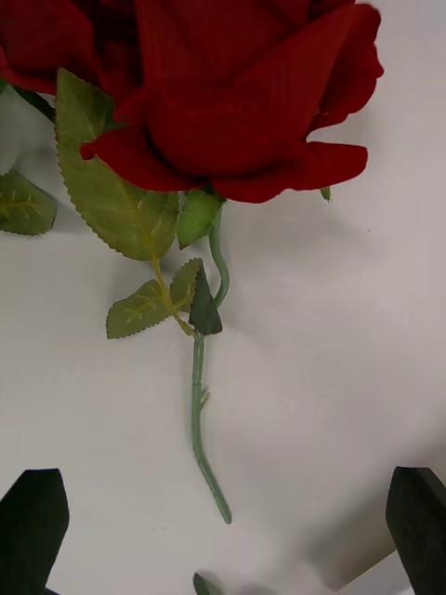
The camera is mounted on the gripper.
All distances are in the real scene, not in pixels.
est. distance the spot at (19,379) to the spot at (22,109):
16.2 centimetres.
the spot at (88,110) camera depth:
12.2 centimetres.
the spot at (149,557) ↔ the spot at (88,110) distance:
32.4 centimetres.
sensor-to-spot at (149,557) distance:
29.4 centimetres.
